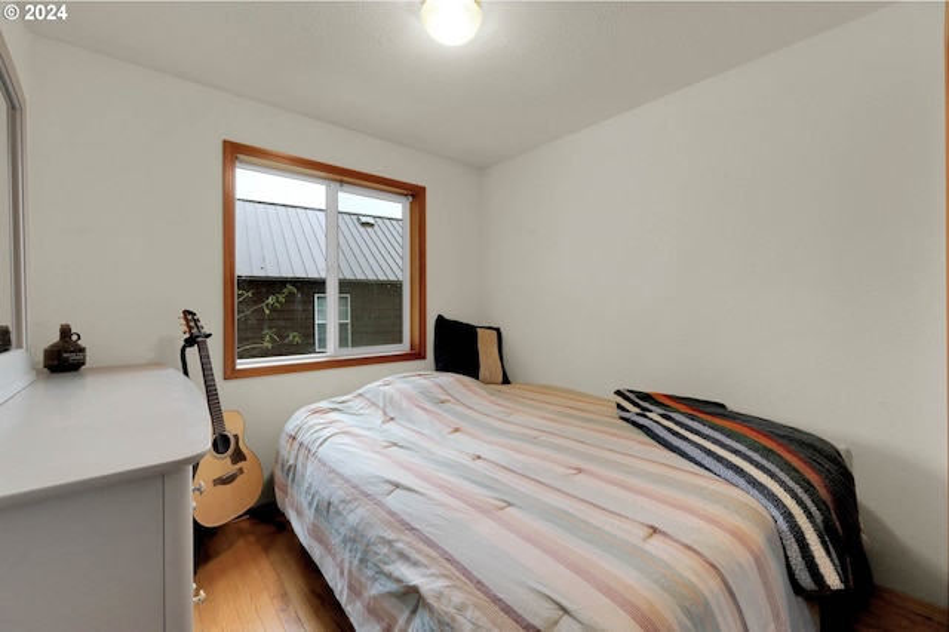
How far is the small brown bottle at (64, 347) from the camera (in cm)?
155.5
